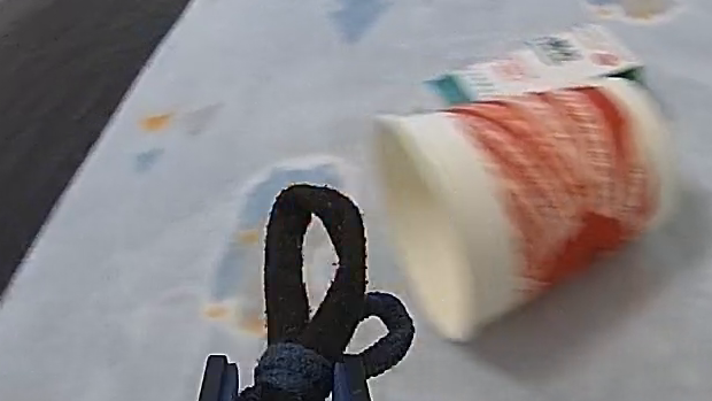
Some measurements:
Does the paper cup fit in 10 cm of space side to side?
yes
